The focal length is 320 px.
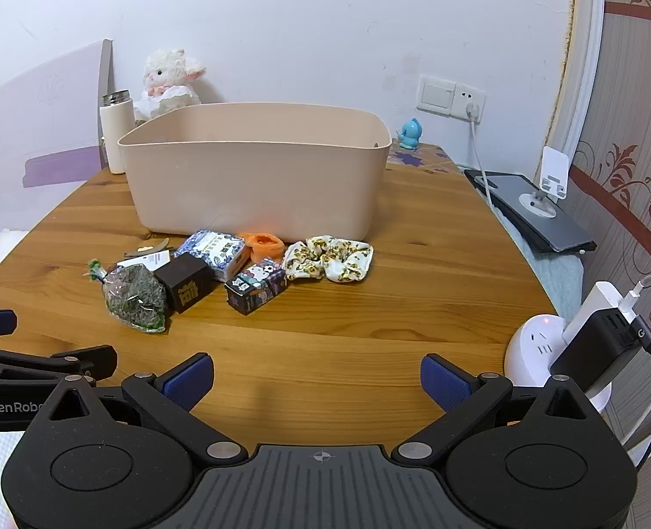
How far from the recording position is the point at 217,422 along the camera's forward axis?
0.614 feet

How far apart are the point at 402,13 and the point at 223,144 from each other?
0.601 m

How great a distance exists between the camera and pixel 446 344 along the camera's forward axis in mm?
255

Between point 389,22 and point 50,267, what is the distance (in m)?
0.774

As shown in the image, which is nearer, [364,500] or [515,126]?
[364,500]

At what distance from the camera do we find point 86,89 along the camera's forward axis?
0.566 m

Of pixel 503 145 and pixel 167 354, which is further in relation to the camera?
pixel 503 145

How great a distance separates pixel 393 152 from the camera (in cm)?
64.8

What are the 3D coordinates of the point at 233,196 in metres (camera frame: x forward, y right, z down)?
(0.300, -0.088, -0.066)

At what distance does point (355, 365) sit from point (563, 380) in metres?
0.172

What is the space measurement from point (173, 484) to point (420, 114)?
2.677 ft

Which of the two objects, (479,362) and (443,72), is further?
(443,72)

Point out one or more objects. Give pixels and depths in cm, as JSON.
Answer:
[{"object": "cartoon-printed box", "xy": [259, 289], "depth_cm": 26.3}, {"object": "wooden table", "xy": [410, 289], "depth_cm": 30.8}, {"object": "orange cloth", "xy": [265, 243], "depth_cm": 31.7}, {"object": "floral scrunchie", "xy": [330, 259], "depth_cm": 30.2}, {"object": "beige plastic bin", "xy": [254, 181], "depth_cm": 28.8}, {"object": "blue-and-white packet", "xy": [215, 248], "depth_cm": 29.7}]

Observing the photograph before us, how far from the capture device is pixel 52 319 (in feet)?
0.758

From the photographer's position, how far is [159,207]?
0.315m

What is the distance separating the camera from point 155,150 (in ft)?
0.877

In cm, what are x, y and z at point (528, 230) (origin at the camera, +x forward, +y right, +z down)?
(55.4, 40.6, -7.4)

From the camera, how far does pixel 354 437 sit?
0.615 ft
